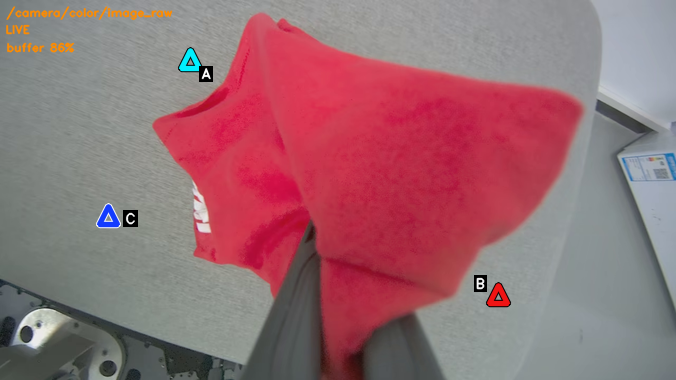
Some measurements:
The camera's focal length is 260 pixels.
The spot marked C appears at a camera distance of 0.206m.
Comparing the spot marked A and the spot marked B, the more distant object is the spot marked B.
